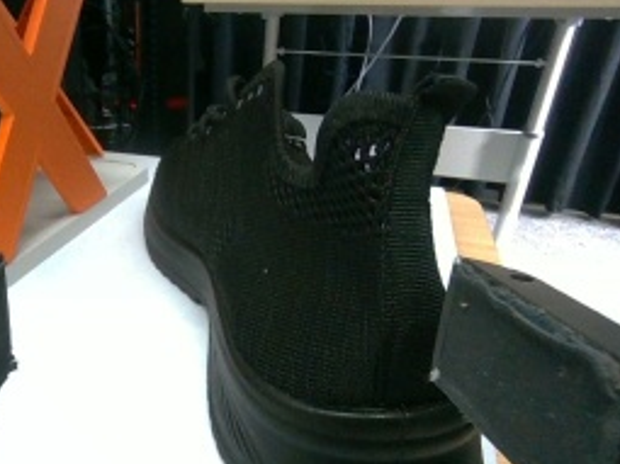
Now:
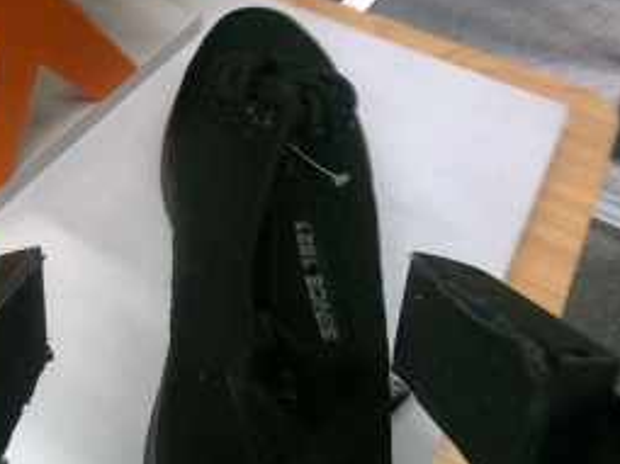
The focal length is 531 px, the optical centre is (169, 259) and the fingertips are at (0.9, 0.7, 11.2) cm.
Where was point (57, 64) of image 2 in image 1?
[51, 169]
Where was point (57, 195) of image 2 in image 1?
[55, 278]
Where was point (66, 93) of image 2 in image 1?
[52, 209]
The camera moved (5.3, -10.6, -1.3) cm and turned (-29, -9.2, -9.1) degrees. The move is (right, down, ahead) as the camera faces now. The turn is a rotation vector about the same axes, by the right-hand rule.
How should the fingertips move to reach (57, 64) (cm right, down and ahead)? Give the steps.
Match in image 1: (51, 169)
Lens distortion: small
Corrected for the turn = (51, 169) rotated by (29, 9.2, 9.1) degrees = (165, -175)
Disparity in y = -175 - 64 = -239 px
Pixels from centre = -175 - 259 = -434 px
Depth = (focal length × move down - pixels from centre × move ahead) / disparity = (531 × (-10.6) - (-434) × (-1.3)) / (-239) = (-5628.6 - 564.2) / (-239) = -6192.8 / (-239) = 25.9 cm
Right of the camera = (x - centre x) × depth / focal length = (57 - 169) × 25.9 / 531 = -5.5 cm
Down from the camera = (y - centre y) × depth / focal length = (64 - 259) × 25.9 / 531 = -9.5 cm
Offset = (right, down, depth) - fingertips = (-5.5, -9.5, 25.9) - (0.9, 0.7, 11.2) = (-6.4, -10.2, 14.7) cm
Between the fingers? no
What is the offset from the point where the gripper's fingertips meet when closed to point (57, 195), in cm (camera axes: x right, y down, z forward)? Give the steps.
Match in image 1: (55, 278)
Lens distortion: small
Corrected for the turn = (55, 278) rotated by (29, 9.2, 9.1) degrees = (156, -22)
Disparity in y = -22 - 195 = -217 px
Pixels from centre = -22 - 259 = -281 px
Depth = (focal length × move down - pixels from centre × move ahead) / disparity = (531 × (-10.6) - (-281) × (-1.3)) / (-217) = (-5628.6 - 365.3) / (-217) = -5993.9 / (-217) = 27.6 cm
Right of the camera = (x - centre x) × depth / focal length = (57 - 169) × 27.6 / 531 = -5.8 cm
Down from the camera = (y - centre y) × depth / focal length = (195 - 259) × 27.6 / 531 = -3.3 cm
Offset = (right, down, depth) - fingertips = (-5.8, -3.3, 27.6) - (0.9, 0.7, 11.2) = (-6.7, -4.0, 16.4) cm
Between the fingers? no
